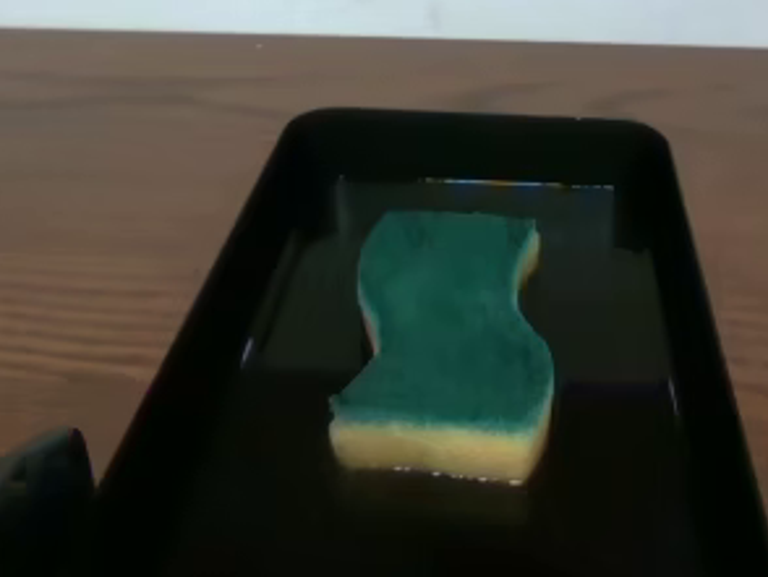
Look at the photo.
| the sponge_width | 64 mm |
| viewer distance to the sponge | 276 mm |
